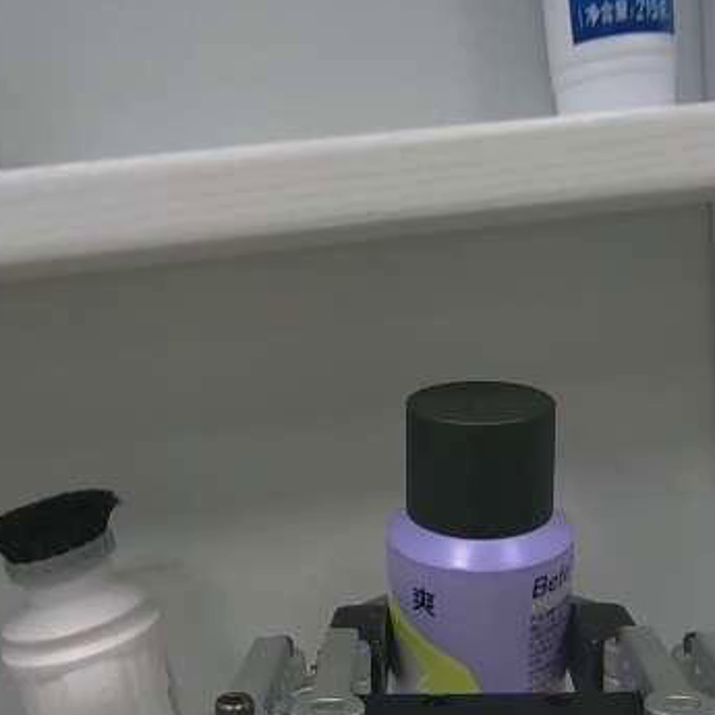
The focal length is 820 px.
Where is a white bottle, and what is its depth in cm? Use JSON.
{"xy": [610, 9], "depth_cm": 19.7}
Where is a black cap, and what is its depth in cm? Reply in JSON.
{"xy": [52, 527], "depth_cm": 20.0}
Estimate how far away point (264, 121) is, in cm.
21.7
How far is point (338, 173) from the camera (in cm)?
16.0
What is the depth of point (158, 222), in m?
0.159
